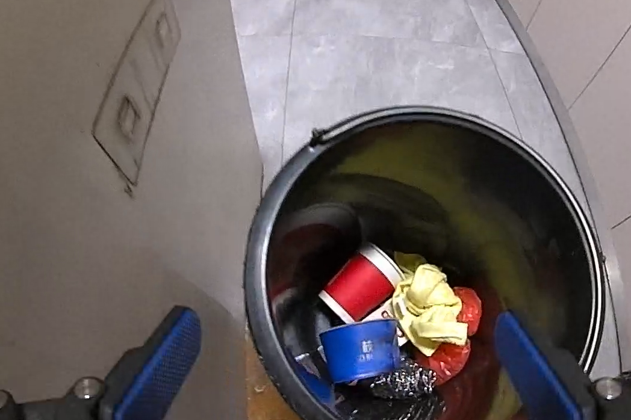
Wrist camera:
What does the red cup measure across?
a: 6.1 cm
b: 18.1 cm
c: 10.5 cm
a
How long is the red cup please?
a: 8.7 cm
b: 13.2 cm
a
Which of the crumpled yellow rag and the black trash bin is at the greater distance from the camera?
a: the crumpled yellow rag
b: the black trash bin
a
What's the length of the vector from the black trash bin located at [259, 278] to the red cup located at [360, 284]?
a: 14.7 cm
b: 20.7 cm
b
